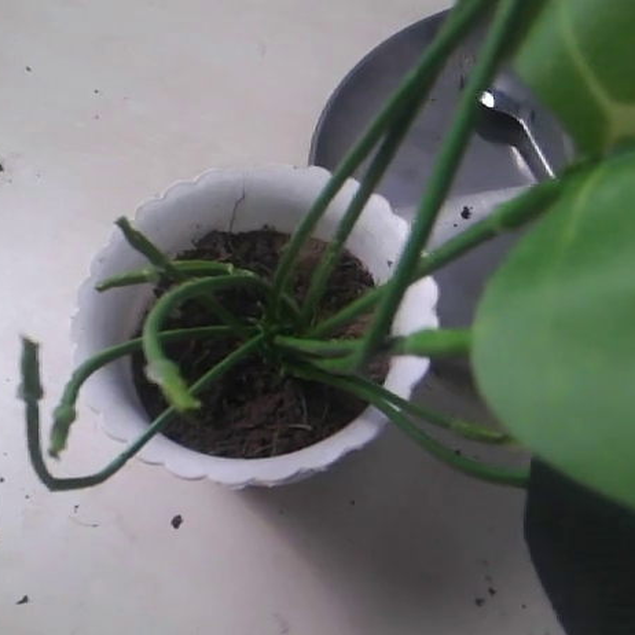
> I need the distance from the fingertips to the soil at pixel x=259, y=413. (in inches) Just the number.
5.0
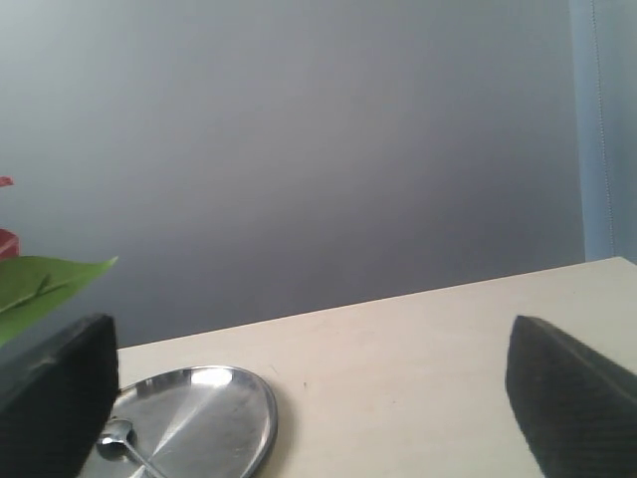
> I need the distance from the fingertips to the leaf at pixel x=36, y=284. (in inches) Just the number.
7.6
